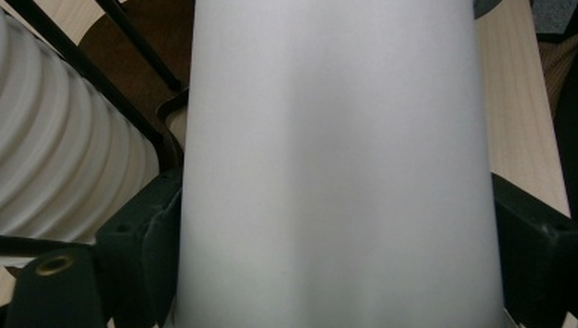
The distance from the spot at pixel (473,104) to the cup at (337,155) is 3 centimetres.
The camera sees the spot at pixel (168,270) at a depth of 7 centimetres.
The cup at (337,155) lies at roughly 6 centimetres from the camera.
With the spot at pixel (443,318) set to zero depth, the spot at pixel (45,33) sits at 6 centimetres.
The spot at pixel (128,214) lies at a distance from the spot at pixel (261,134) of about 3 centimetres.
